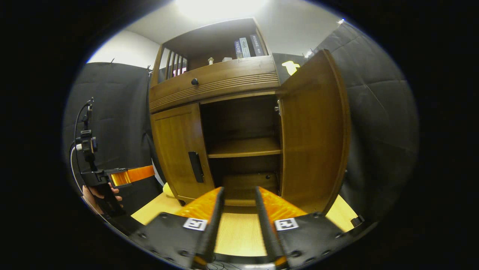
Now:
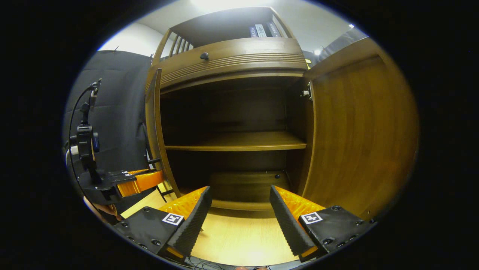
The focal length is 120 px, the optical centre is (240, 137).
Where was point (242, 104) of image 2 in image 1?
[234, 114]
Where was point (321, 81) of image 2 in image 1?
[286, 100]
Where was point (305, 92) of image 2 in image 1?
[276, 108]
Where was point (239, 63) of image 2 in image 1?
[222, 87]
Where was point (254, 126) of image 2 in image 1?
[245, 133]
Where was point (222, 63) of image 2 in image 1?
[209, 88]
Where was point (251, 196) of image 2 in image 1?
[244, 195]
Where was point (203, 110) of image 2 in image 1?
hidden
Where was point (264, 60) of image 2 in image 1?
[242, 83]
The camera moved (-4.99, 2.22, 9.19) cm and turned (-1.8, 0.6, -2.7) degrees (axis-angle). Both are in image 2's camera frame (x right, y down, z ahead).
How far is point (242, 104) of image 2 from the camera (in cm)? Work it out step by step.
Same point in image 1: (234, 114)
Lens distortion: too large to triangulate
Depth by eye ≈ 63.9 cm
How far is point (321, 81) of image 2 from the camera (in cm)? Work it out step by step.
Same point in image 1: (286, 100)
Lens distortion: too large to triangulate
Depth by eye ≈ 18.2 cm
